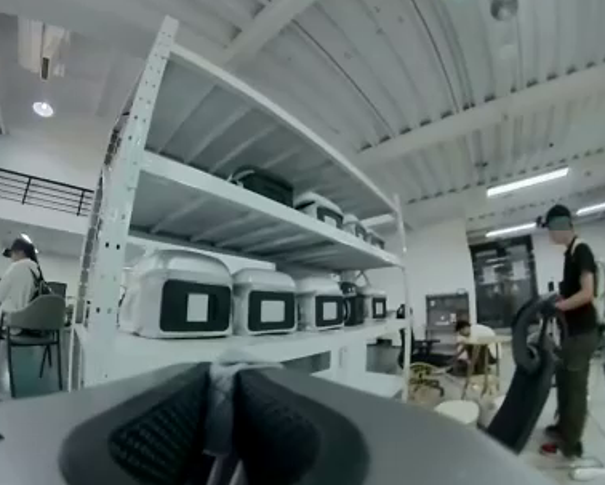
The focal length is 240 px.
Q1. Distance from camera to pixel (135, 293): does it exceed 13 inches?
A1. Yep

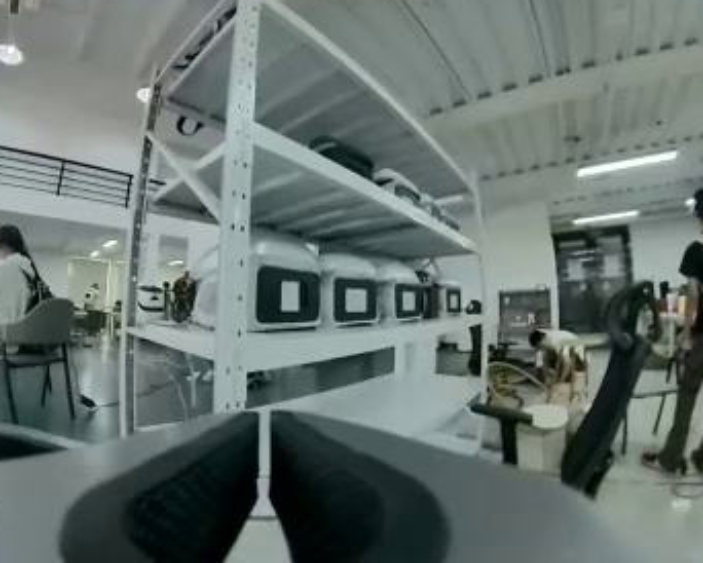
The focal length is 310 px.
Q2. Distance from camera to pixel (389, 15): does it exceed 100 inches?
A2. Nope

